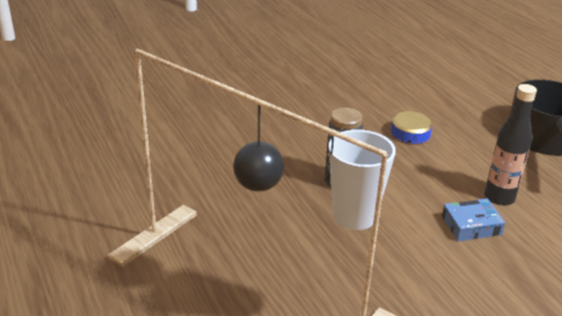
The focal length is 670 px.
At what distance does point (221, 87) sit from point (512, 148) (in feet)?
1.837

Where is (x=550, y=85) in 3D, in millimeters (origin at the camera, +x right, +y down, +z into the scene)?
(602, -163, 1445)

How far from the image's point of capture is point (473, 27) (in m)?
1.923

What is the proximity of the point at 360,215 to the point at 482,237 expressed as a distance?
0.398 m

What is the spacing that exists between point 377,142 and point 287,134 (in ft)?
1.858

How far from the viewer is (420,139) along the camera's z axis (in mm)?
1371

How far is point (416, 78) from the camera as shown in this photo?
1.634 meters

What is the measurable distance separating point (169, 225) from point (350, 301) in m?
0.327

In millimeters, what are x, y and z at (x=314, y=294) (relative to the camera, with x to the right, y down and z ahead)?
(51, 206, 1021)

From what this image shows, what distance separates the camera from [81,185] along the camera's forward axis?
1.235m

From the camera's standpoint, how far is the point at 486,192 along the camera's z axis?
1.229m

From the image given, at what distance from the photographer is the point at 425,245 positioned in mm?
1116

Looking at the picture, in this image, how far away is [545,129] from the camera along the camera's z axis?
1330mm

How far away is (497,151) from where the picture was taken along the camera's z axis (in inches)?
46.09

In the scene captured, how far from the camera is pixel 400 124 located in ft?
4.519

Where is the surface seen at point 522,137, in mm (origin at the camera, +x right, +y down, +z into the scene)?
(418, -36, 1133)
